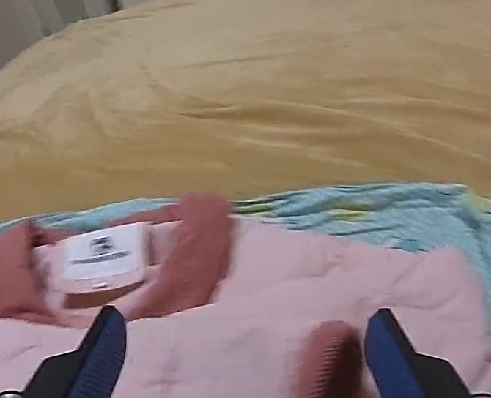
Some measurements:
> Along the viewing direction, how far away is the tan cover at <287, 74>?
66.6 centimetres.
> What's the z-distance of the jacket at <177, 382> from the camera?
22.0 centimetres.
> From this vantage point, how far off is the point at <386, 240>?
34.6 centimetres.
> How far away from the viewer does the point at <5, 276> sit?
36.1 centimetres.
